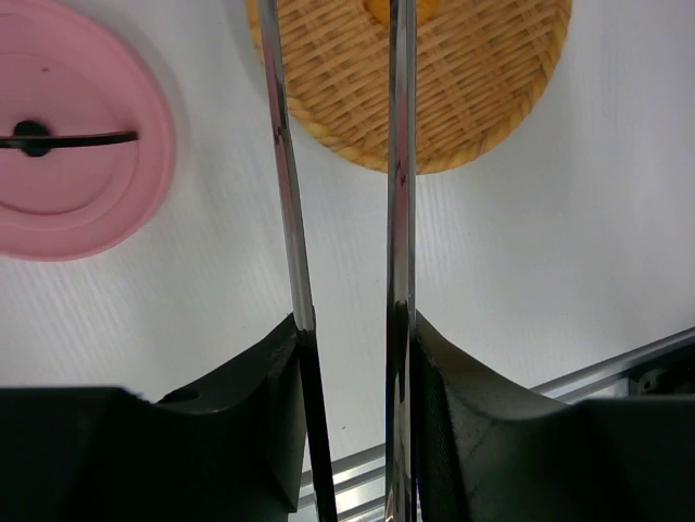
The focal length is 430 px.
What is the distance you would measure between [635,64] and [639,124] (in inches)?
1.56

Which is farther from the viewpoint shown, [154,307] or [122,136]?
[154,307]

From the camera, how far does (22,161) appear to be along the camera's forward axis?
0.200m

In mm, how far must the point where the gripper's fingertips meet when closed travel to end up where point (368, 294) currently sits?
134

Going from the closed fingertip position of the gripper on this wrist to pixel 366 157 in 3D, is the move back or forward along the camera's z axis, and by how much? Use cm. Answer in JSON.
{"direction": "forward", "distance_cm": 8.3}

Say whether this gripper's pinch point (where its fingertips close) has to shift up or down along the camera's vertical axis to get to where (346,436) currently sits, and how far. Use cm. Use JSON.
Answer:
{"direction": "down", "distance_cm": 11.1}

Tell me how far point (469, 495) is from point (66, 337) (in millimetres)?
259

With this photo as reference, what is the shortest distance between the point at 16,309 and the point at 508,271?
1.010 ft

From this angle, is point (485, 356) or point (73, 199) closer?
point (73, 199)

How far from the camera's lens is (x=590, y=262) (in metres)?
0.318

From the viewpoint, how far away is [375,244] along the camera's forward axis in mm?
273

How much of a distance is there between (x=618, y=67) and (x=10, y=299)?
39.4 centimetres

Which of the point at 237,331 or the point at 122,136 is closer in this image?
the point at 122,136

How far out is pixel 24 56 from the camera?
187 millimetres

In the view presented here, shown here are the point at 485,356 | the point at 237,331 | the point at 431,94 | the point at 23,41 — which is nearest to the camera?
the point at 23,41

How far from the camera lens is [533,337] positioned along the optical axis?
328 mm

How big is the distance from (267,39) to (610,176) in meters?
0.248

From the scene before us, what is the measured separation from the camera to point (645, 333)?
0.356m

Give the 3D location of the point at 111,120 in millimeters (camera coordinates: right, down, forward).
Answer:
(-117, -68, 203)

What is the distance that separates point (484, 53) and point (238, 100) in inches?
5.55

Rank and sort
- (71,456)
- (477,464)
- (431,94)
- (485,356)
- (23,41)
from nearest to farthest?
(71,456) < (477,464) < (23,41) < (431,94) < (485,356)

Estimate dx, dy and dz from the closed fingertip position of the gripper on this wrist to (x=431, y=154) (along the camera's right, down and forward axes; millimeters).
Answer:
(44, -80, 95)

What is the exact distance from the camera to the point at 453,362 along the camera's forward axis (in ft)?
0.309

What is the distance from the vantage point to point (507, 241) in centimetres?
29.6

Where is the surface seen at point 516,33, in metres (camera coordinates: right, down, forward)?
(0.092, -0.129, 0.238)

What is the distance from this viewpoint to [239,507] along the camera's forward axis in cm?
6.8

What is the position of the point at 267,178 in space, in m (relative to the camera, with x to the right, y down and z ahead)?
(-0.049, -0.048, 0.244)
